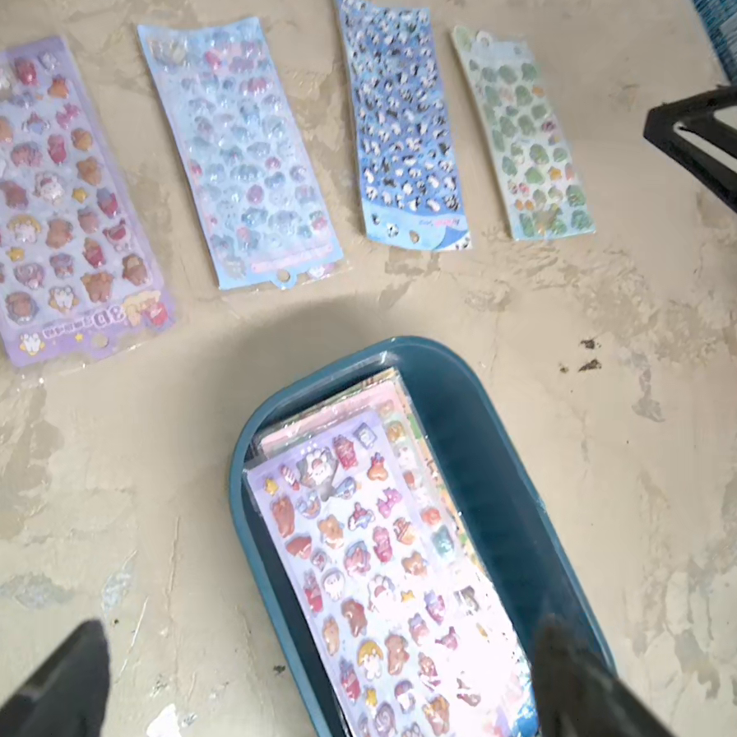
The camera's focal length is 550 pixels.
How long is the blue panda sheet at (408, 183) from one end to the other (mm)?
214 millimetres, roughly.
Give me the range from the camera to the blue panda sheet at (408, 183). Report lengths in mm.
Roughly 436 millimetres.
